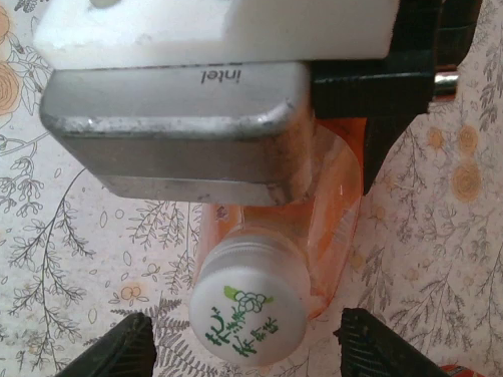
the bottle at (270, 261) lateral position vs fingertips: 0.5 centimeters right.
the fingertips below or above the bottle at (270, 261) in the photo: Below.
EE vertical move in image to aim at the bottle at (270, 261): Up.
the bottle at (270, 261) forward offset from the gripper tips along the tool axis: 0.5 centimeters.
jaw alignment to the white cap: 0.1 centimeters right and 0.9 centimeters up.
